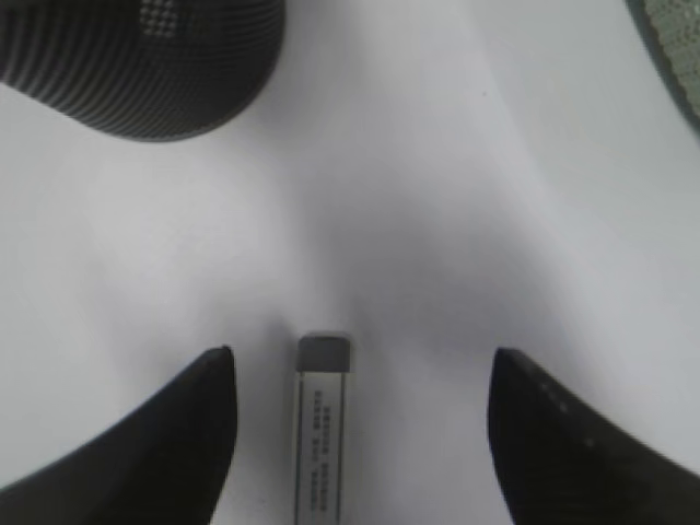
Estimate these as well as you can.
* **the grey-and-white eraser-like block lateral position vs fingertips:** left 1.0 cm
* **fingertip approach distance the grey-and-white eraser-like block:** 3.4 cm
